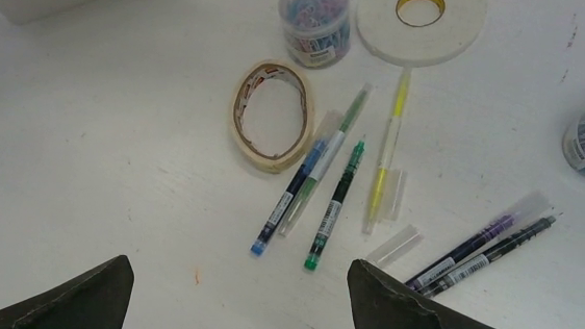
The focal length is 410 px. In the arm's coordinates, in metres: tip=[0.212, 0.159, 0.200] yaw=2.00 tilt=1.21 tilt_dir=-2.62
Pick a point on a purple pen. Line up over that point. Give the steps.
Purple pen: pixel (534, 204)
Going straight down, the gripper lands at: (303, 314)
Offset right in the picture ≈ 0.177 m
Offset up in the picture ≈ 0.077 m
Picture right, in the arm's axes = (cos(yaw), sin(yaw)) = (cos(2.00), sin(2.00)) = (-0.416, 0.909)
Picture up, in the arm's axes = (-sin(yaw), cos(yaw)) = (-0.909, -0.416)
Move = offset right × picture right + offset up × picture up = 0.177 × (-0.416, 0.909) + 0.077 × (-0.909, -0.416) = (-0.144, 0.129) m
Target = tip + move = (0.212, 0.159) + (-0.144, 0.129) = (0.068, 0.288) m
Distance to move = √((-0.144)² + 0.129²) = 0.193 m
Already lined up (within 0.02 m)? 0.193 ≥ 0.02, so no
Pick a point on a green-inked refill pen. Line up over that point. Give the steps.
Green-inked refill pen: pixel (303, 197)
Going straight down, the gripper lands at: (303, 314)
Offset right in the picture ≈ 0.004 m
Offset up in the picture ≈ 0.095 m
Picture right, in the arm's axes = (cos(yaw), sin(yaw)) = (cos(2.00), sin(2.00)) = (-0.416, 0.909)
Picture up, in the arm's axes = (-sin(yaw), cos(yaw)) = (-0.909, -0.416)
Move = offset right × picture right + offset up × picture up = 0.004 × (-0.416, 0.909) + 0.095 × (-0.909, -0.416) = (-0.088, -0.036) m
Target = tip + move = (0.212, 0.159) + (-0.088, -0.036) = (0.124, 0.123) m
Distance to move = √((-0.088)² + (-0.036)²) = 0.095 m
Already lined up (within 0.02 m)? 0.095 ≥ 0.02, so no
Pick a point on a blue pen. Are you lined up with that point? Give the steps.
Blue pen: pixel (331, 122)
Going straight down, the gripper lands at: (303, 314)
Offset right in the picture ≈ 0.030 m
Offset up in the picture ≈ 0.162 m
Picture right, in the arm's axes = (cos(yaw), sin(yaw)) = (cos(2.00), sin(2.00)) = (-0.416, 0.909)
Picture up, in the arm's axes = (-sin(yaw), cos(yaw)) = (-0.909, -0.416)
Move = offset right × picture right + offset up × picture up = 0.030 × (-0.416, 0.909) + 0.162 × (-0.909, -0.416) = (-0.160, -0.040) m
Target = tip + move = (0.212, 0.159) + (-0.160, -0.040) = (0.052, 0.119) m
Distance to move = √((-0.160)² + (-0.040)²) = 0.165 m
Lined up (within 0.02 m)? 0.165 ≥ 0.02, so no
